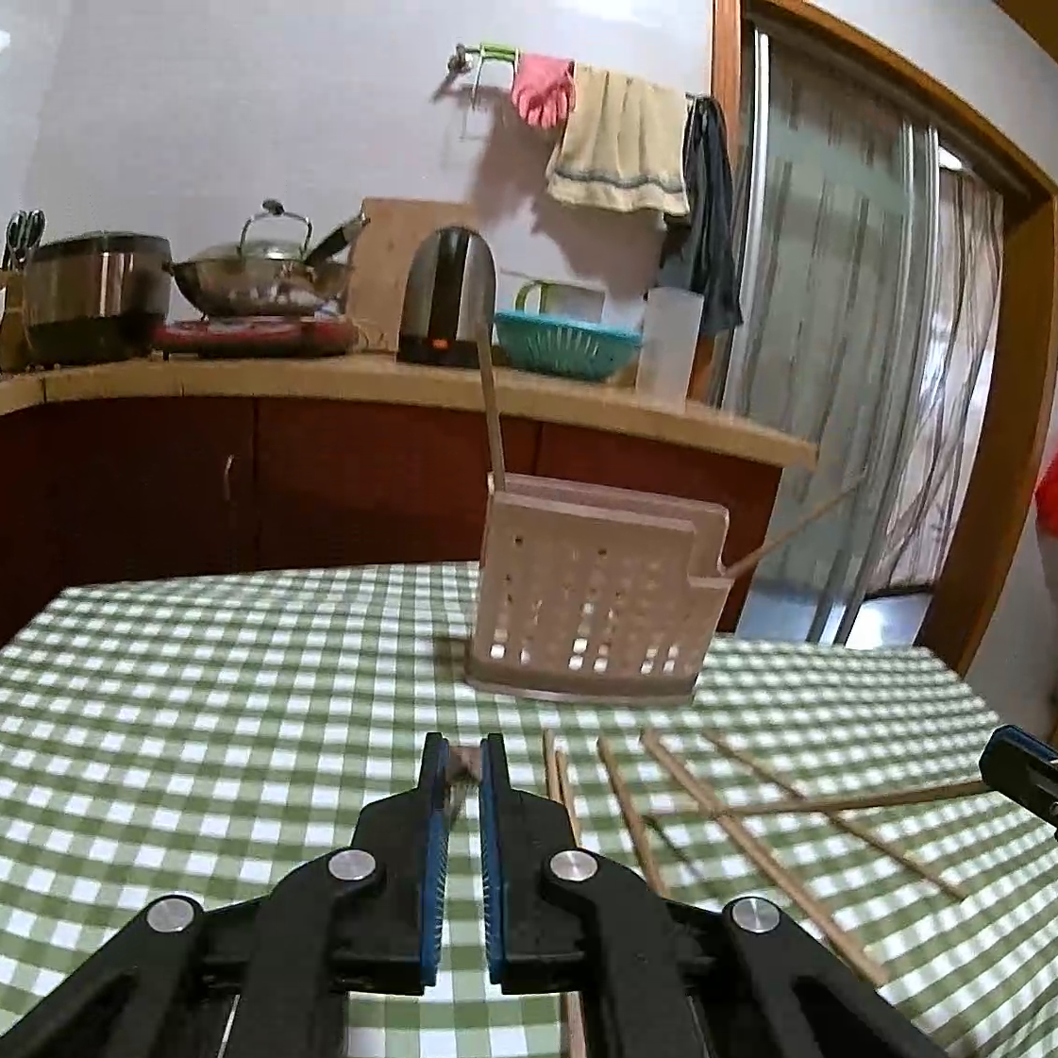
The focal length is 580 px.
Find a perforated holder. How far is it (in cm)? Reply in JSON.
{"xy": [594, 605], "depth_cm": 38.9}
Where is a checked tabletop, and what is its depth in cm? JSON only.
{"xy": [183, 680], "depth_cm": 38.4}
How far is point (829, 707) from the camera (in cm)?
44.8
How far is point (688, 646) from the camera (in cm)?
41.2
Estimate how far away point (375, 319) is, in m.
1.073
